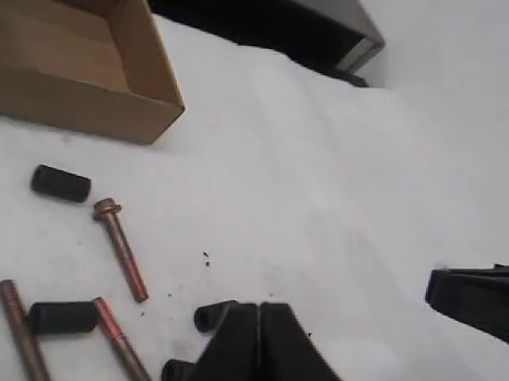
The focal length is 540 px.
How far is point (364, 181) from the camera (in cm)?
70.8
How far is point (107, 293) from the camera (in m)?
0.344
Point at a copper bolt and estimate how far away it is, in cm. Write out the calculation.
Position in the image: (106, 209)
Edges: (103, 200), (134, 298)
Apparent size = √((134 - 103)² + (298 - 200)²) = 103 px
Physical size ≈ 6.9 cm
Depth = focal length · physical size / apparent size = 540 · 6.9 / 103 = 36.2 cm
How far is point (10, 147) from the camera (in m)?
0.358
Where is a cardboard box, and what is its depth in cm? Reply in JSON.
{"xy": [52, 36], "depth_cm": 45.2}
